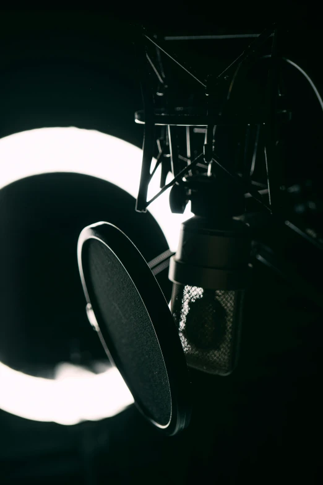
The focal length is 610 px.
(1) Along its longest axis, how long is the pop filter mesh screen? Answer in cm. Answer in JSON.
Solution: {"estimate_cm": 14.6}
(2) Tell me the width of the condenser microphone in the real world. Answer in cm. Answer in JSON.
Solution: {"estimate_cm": 5.4}
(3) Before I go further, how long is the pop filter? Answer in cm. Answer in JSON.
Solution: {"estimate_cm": 15.4}
